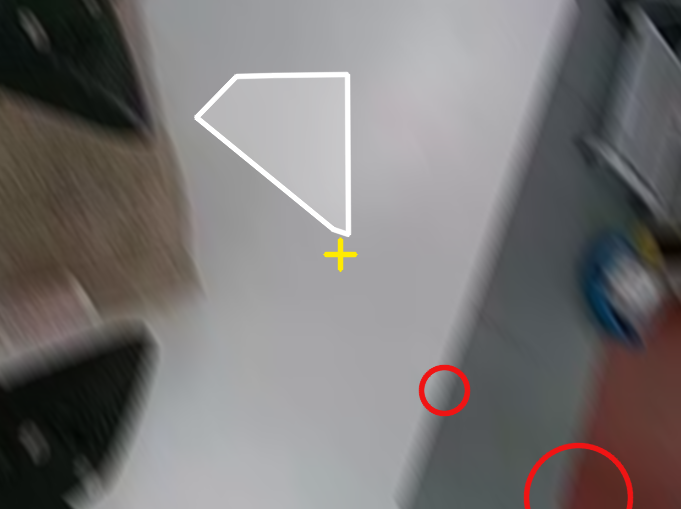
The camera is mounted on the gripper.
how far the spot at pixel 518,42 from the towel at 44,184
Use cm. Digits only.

27.0

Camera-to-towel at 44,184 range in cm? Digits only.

19.2

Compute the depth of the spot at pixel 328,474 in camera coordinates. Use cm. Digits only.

25.9

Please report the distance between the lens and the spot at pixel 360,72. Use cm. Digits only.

26.5

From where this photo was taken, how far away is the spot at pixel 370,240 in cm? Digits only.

27.0

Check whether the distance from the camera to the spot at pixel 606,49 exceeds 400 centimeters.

no

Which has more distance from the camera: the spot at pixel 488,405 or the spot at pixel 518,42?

spot at pixel 488,405

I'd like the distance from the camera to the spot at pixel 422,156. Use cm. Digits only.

28.6

